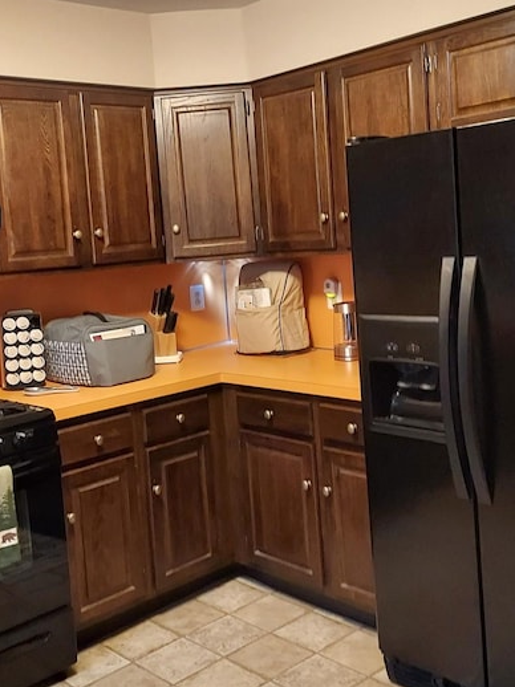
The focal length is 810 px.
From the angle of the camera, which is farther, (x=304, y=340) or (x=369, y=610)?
(x=304, y=340)

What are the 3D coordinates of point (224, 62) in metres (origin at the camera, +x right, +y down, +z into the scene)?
(-0.14, -1.21, 3.41)

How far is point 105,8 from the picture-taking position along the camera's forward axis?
3.22 m

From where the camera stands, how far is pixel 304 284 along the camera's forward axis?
12.3ft

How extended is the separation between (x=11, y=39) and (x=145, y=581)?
6.88 ft

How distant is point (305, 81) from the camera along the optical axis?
10.4 ft

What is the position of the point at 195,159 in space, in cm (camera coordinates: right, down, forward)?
(-26, -78, 341)

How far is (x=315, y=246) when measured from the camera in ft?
10.7

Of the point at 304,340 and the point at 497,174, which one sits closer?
the point at 497,174

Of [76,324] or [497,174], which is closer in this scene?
[497,174]

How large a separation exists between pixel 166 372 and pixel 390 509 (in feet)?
3.75

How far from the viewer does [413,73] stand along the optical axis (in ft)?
9.29

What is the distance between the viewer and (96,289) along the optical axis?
3.58 metres

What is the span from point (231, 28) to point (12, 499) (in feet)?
6.99

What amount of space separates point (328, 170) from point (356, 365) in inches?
30.3

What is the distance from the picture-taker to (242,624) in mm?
3114

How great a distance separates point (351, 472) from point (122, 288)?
1.41 m

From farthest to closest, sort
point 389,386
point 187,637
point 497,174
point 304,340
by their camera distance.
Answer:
point 304,340 > point 187,637 > point 389,386 > point 497,174

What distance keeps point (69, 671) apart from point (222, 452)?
96 cm

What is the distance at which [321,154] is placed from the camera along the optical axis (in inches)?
125

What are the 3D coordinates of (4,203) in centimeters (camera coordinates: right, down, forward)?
(-93, -52, 294)

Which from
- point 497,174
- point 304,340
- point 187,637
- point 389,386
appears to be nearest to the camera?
point 497,174

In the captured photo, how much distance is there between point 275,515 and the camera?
321 cm
